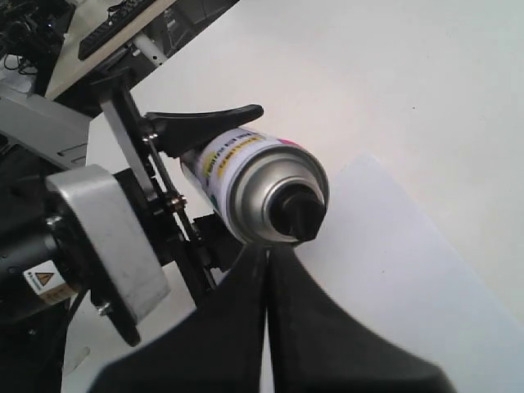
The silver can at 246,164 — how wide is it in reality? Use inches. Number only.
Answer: 2.3
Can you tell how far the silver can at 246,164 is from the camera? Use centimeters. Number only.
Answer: 20.6
